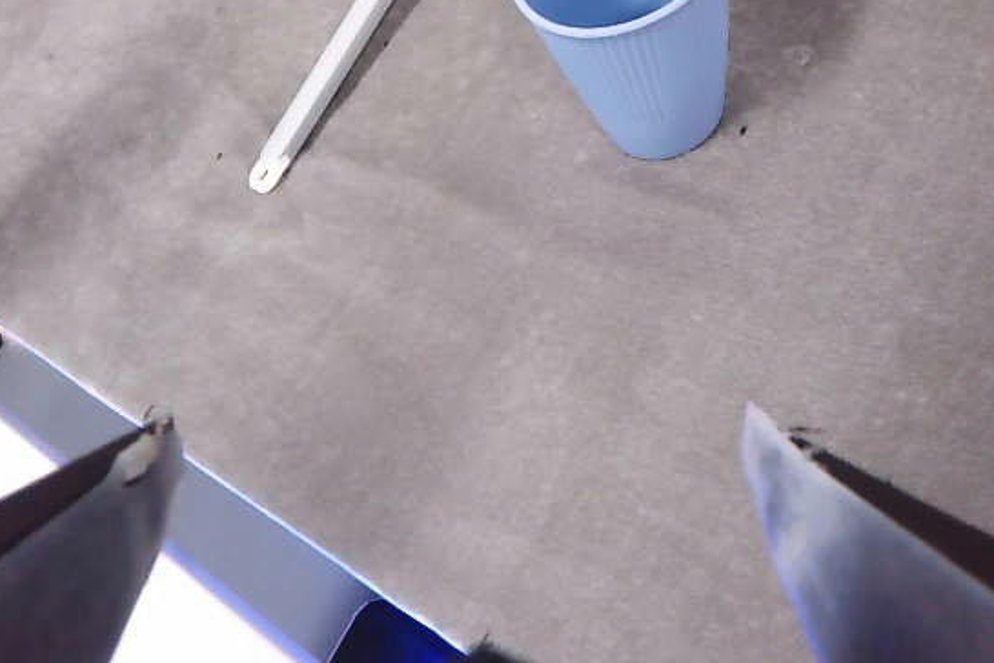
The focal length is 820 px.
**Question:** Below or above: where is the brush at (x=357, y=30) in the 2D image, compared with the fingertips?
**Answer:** The brush at (x=357, y=30) appears above the fingertips in the 2D image.

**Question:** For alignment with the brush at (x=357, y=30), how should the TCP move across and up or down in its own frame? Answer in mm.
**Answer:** You'd move 65 millimetres left and 36 millimetres up.

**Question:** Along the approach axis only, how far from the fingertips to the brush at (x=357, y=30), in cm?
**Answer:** Approx. 38.0 centimetres.

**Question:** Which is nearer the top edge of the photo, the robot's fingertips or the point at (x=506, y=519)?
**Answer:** The robot's fingertips are nearer the top of the photo than the point at (x=506, y=519).

